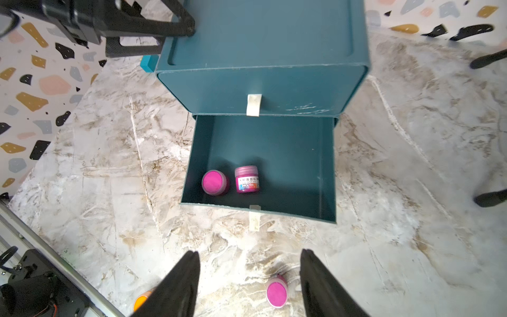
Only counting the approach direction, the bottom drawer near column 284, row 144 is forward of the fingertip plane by 19.7 cm.
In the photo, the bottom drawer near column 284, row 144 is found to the right of the gripper.
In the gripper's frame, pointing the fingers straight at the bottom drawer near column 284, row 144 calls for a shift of 5.2 cm to the right and 2.0 cm down.
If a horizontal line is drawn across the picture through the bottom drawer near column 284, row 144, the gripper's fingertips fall below it.
